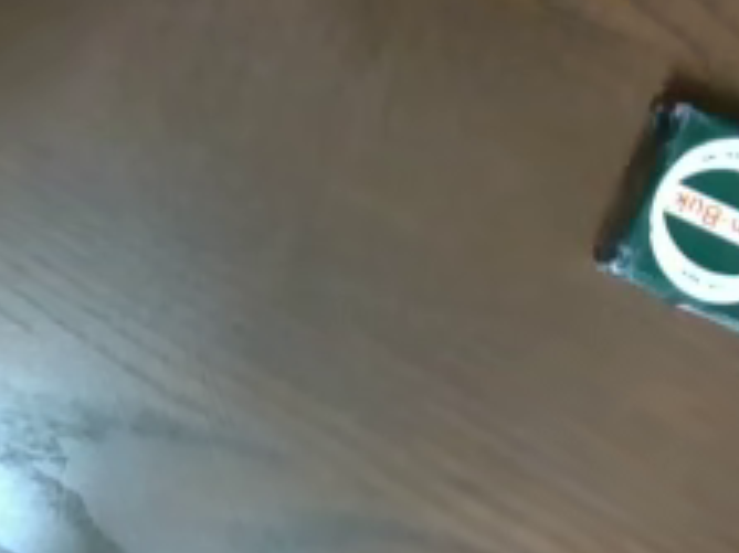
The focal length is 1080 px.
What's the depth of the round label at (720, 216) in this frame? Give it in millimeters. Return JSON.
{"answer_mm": 369}

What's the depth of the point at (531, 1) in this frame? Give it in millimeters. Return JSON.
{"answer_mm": 378}

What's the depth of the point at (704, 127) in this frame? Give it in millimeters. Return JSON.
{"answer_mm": 368}

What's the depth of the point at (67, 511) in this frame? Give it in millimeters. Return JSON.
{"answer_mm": 377}

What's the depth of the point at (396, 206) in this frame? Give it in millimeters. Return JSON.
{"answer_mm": 380}

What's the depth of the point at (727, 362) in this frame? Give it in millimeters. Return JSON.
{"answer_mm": 403}

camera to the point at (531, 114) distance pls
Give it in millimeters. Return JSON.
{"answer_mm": 382}

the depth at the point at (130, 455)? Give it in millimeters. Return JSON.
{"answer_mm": 378}

